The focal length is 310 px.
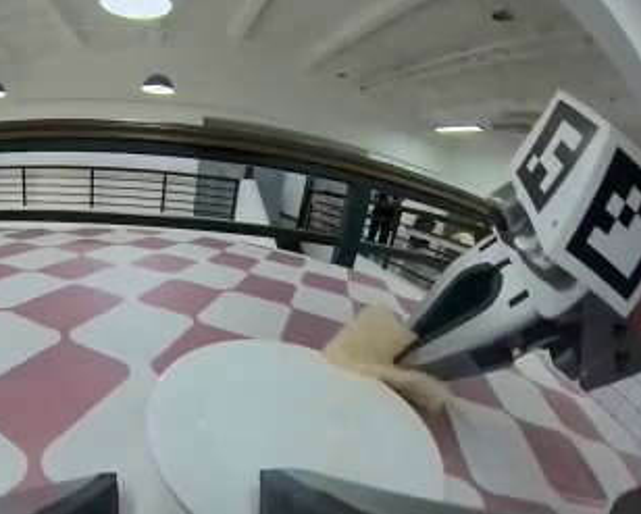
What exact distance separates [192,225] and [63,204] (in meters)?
5.73

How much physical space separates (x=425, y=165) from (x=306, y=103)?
108.68 inches

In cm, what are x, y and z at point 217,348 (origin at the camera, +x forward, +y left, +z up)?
(18.9, 6.4, -5.9)

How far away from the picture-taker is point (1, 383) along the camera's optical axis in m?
0.10

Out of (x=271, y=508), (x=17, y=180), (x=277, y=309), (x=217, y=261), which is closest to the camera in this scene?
(x=271, y=508)

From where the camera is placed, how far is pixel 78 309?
7.82 inches

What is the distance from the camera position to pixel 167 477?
9.1cm

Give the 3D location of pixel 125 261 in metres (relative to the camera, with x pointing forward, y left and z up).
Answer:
(0.344, 0.239, 0.003)

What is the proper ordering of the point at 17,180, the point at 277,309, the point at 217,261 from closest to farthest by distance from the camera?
1. the point at 277,309
2. the point at 217,261
3. the point at 17,180

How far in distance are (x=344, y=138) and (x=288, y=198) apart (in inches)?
62.13

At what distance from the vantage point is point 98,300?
22.2 cm

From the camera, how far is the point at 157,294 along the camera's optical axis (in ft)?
0.89

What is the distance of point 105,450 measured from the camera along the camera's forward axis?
3.70 inches

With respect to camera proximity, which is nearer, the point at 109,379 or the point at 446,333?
the point at 109,379

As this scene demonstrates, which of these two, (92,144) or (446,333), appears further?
(92,144)

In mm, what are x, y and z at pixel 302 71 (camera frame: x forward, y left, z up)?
(5569, 115, 3298)

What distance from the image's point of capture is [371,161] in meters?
0.92

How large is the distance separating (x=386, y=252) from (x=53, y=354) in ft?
3.26

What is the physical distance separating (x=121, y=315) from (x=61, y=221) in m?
0.62

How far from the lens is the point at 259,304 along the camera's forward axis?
31.2 centimetres

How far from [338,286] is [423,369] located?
0.26 m

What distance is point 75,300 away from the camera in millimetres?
210

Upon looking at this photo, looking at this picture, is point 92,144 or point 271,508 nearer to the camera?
point 271,508
